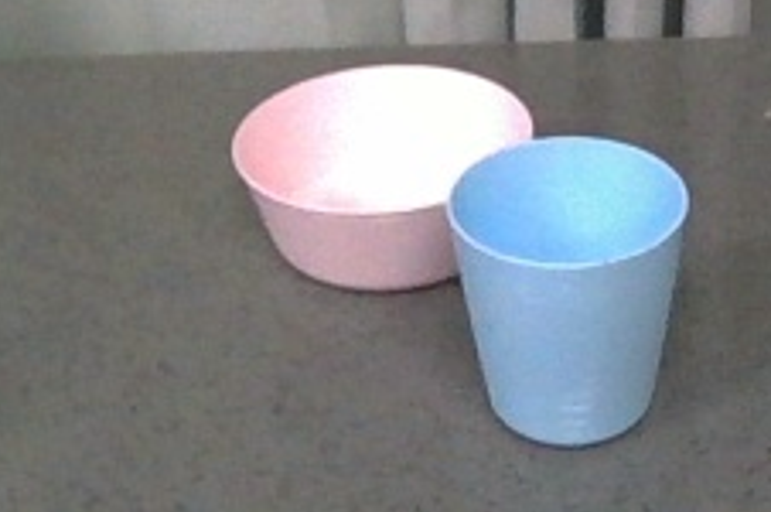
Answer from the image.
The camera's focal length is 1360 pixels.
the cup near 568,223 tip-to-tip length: 10.1 cm
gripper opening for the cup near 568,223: 6.5 cm
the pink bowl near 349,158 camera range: 58.3 cm
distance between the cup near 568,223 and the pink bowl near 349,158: 15.1 cm
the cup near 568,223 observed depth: 46.9 cm
